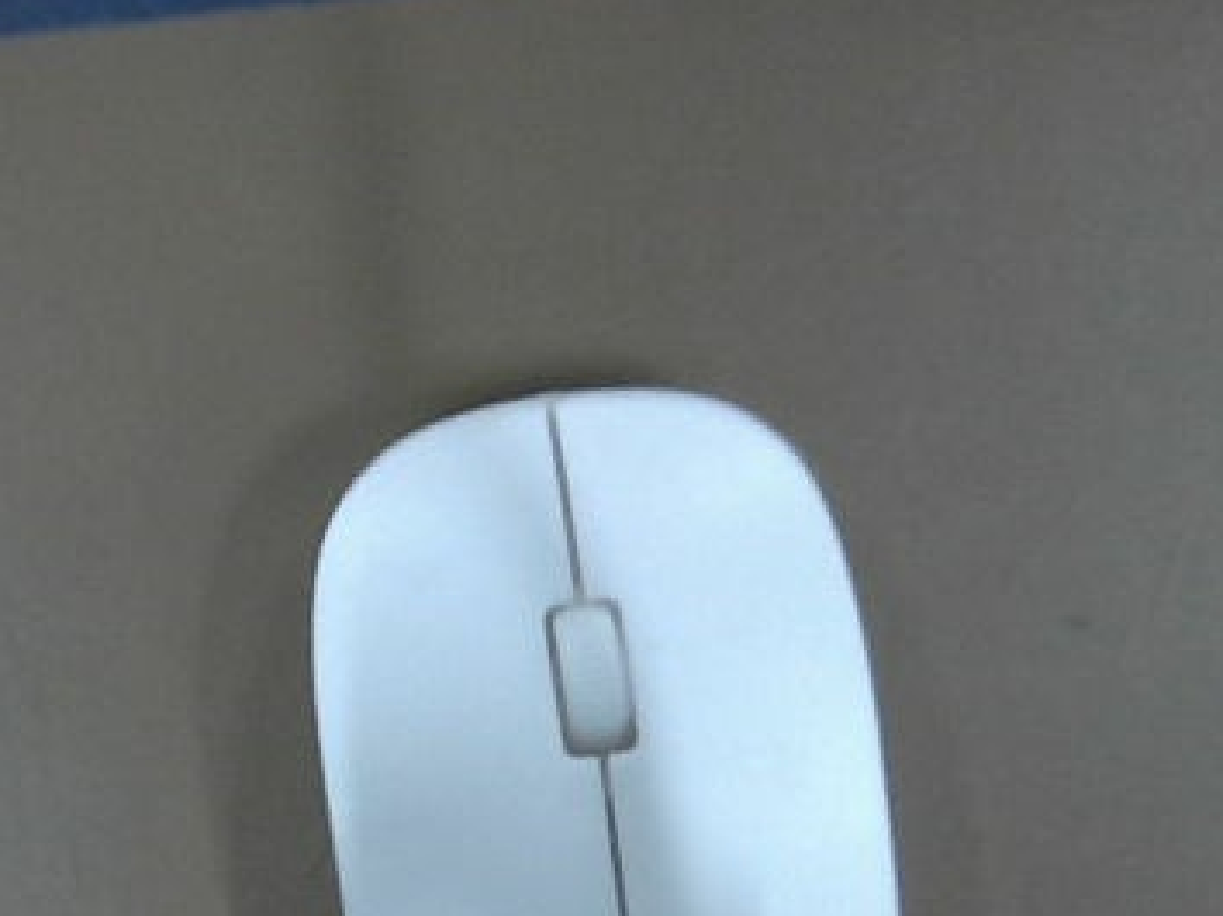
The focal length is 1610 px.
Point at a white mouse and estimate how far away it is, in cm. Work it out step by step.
Location: (602, 762)
Opposite edges: (341, 885), (886, 817)
Size in pixels = √((886 - 341)² + (885 - 817)²) = 549 px
True size ≈ 5.7 cm
Distance from the camera = focal length × true size / size in pixels = 1610 × 5.7 / 549 = 16.7 cm
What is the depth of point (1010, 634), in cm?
18.4
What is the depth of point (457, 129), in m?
0.167
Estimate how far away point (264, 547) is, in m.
0.180
